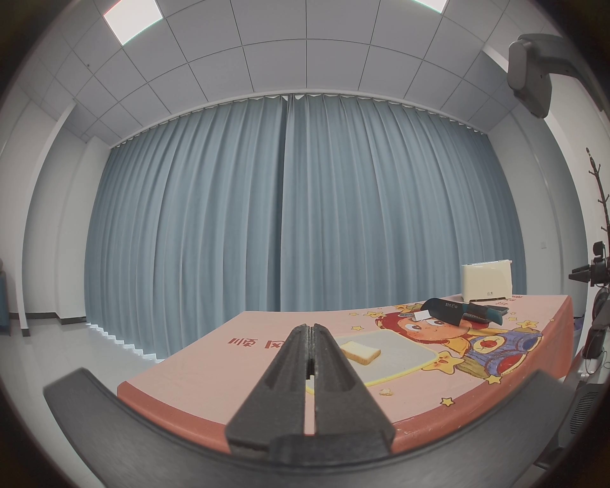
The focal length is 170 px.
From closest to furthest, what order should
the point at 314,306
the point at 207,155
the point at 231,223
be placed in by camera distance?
the point at 314,306 < the point at 231,223 < the point at 207,155

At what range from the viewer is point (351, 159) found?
4.384 feet

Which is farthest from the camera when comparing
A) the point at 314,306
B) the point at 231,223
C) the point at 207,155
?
the point at 207,155

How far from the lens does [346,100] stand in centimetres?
149.4

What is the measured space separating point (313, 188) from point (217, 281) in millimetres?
1061

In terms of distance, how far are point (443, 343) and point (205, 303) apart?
1460 mm

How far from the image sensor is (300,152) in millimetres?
1349

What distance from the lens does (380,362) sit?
0.806ft

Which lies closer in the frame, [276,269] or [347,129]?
[276,269]

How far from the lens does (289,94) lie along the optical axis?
1496mm

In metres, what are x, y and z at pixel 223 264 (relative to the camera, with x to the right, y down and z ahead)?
(-0.633, 0.157, 1.212)

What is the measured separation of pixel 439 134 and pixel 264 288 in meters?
2.529

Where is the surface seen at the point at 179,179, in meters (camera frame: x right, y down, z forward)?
(-1.243, -0.637, 1.333)

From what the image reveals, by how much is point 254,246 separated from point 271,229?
18.0 centimetres

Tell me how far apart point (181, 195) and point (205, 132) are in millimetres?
783

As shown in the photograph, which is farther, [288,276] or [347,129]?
[347,129]

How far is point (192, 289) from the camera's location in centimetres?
119.3

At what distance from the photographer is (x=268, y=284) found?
1150 millimetres

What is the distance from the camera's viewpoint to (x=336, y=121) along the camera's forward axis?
1427 millimetres

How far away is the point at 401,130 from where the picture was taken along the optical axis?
139.2cm

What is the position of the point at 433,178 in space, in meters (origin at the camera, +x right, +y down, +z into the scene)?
(1.278, -0.653, 1.306)

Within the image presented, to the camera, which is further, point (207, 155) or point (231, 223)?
point (207, 155)

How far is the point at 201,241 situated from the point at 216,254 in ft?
0.581
